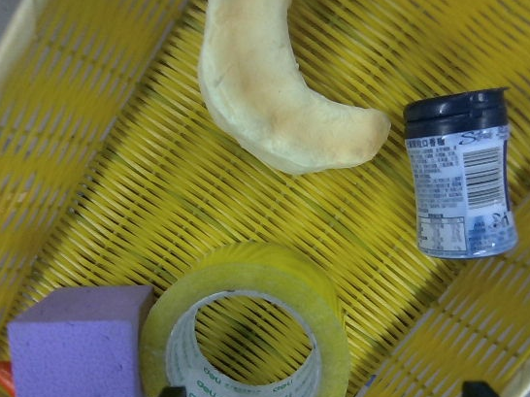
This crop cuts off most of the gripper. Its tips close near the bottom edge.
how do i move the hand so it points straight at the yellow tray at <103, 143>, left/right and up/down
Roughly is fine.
5 inches left, then 4 inches up.

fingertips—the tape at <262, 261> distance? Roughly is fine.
3 inches.

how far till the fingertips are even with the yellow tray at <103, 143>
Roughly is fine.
4 inches.

